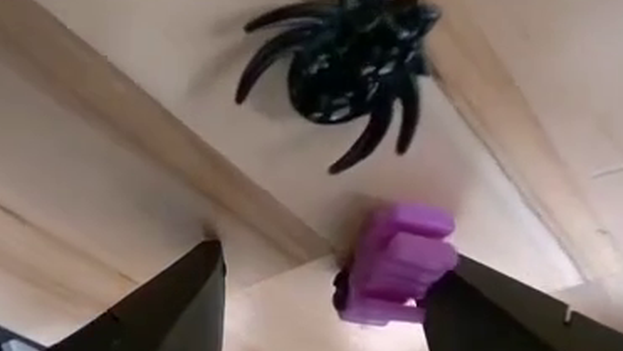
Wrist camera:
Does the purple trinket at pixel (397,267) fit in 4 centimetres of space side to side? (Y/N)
Y

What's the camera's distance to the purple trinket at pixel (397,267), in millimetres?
The camera is 93 millimetres from the purple trinket at pixel (397,267).

